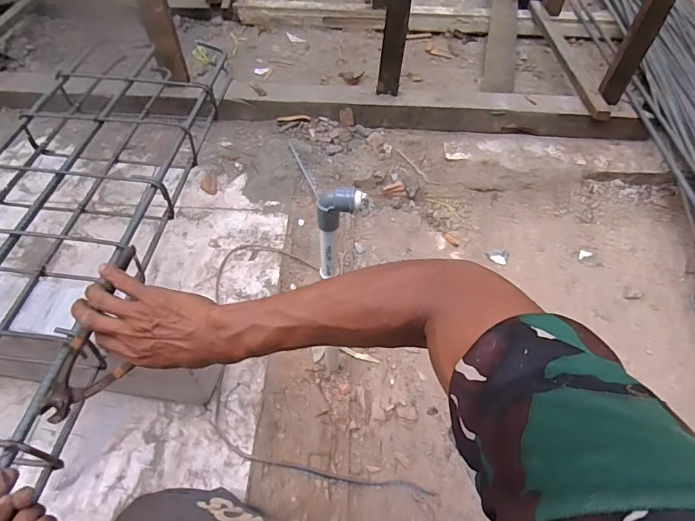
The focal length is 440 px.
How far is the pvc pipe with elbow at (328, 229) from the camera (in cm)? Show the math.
Opposite edges: (360, 190), (321, 277)
True size: about 12.5 cm
Size in the image = sqrt((360 - 321)^2 + (277 - 190)^2) = 95 px
Depth = focal length * true size / size in the image = 440 * 12.5 / 95 = 57.9 cm
